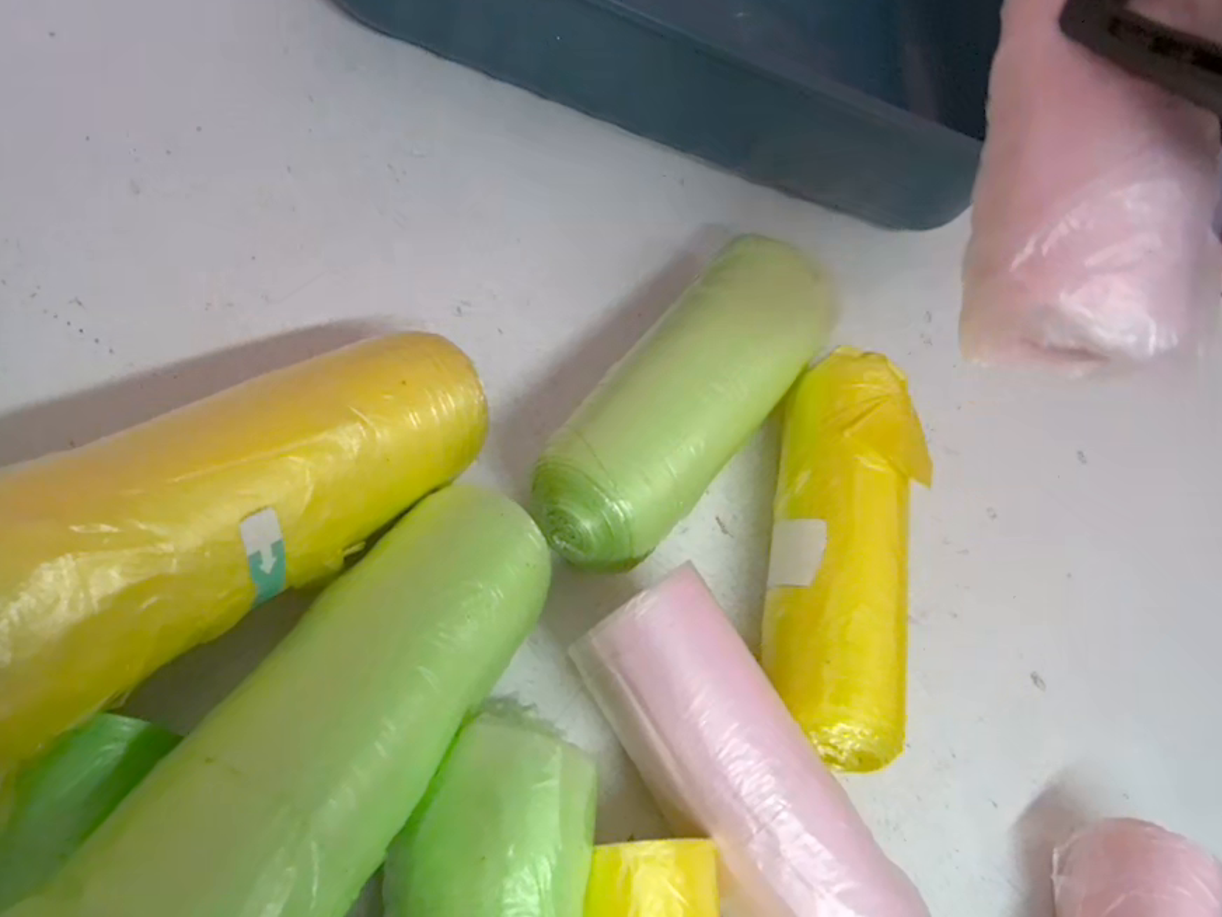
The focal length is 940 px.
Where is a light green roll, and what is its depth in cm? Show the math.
Position in the image: (690, 394)
Opposite edges: (626, 356), (736, 452)
Span in pixels = √((736 - 626)² + (452 - 356)²) = 146 px
Physical span ≈ 4.9 cm
Distance = focal length · physical span / span in pixels = 940 · 4.9 / 146 = 31.5 cm
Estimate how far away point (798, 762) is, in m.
0.277
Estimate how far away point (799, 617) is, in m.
0.318
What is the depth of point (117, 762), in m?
0.210
